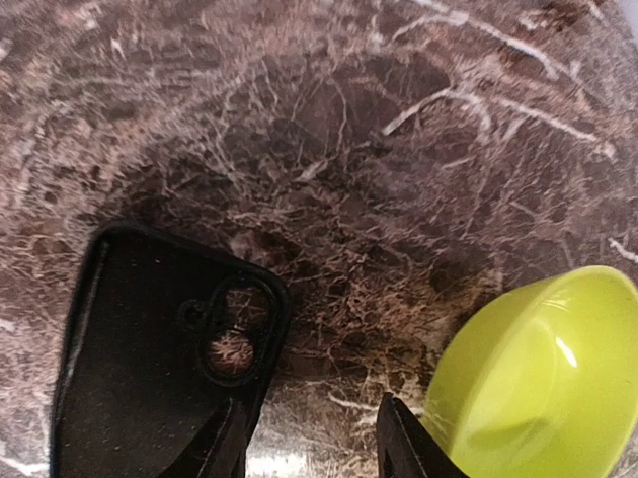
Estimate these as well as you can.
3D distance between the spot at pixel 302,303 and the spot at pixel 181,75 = 0.100 meters
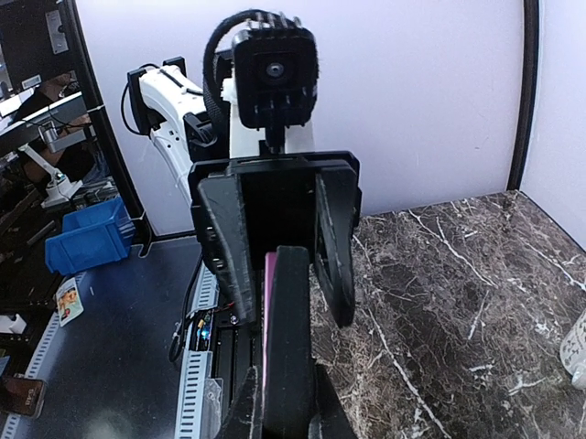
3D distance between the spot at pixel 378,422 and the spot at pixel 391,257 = 0.327 meters
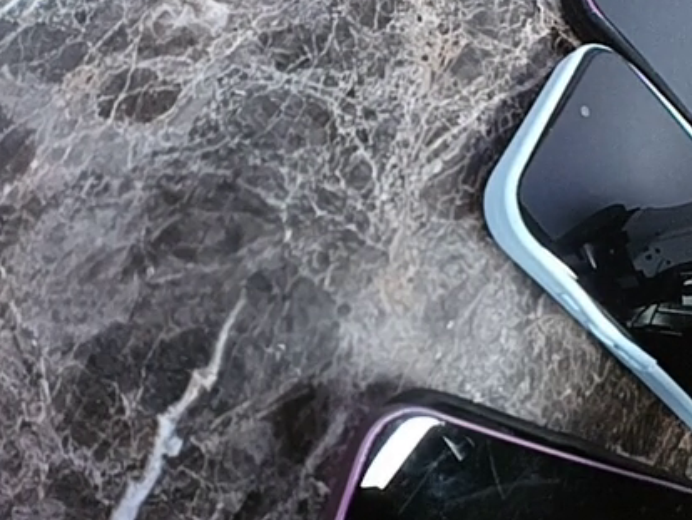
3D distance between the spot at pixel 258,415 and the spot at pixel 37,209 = 0.069 meters
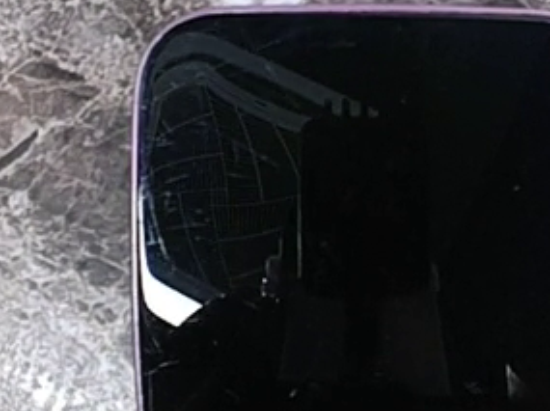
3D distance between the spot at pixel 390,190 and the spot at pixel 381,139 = 0.007 meters
